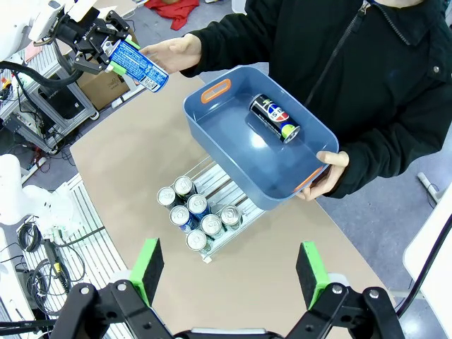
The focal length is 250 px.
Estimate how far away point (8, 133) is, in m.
1.700
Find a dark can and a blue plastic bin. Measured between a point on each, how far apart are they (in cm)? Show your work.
Dark can: at (273, 116), depth ≈ 52.0 cm
Blue plastic bin: at (270, 169), depth ≈ 53.0 cm
Gap across the image ≈ 11.2 cm
Depth gap = 53.0 − 52.0 = 1.0 cm
Total distance = √(gap across the image² + depth gap²) = √(11.2² + 1.0²) = 11.2 cm
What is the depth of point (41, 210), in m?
0.768
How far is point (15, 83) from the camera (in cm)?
123.4
